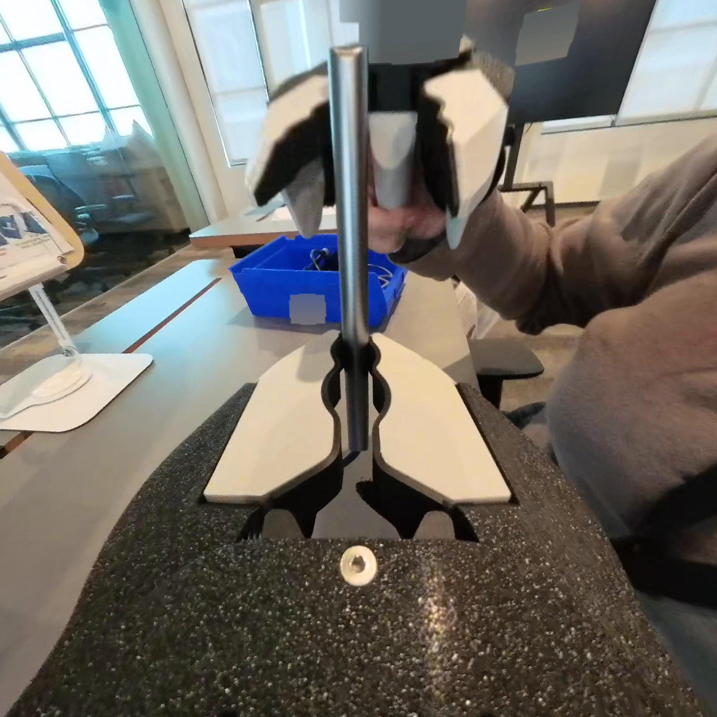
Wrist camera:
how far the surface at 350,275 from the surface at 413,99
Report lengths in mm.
~120 millimetres
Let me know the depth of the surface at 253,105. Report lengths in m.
That's 3.522 metres.
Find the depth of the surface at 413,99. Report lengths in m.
That's 0.153 metres.
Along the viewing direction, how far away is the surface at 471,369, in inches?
Close to 16.5 inches.
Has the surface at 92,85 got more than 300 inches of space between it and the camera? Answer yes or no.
No
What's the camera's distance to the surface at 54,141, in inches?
140.4 inches, roughly.
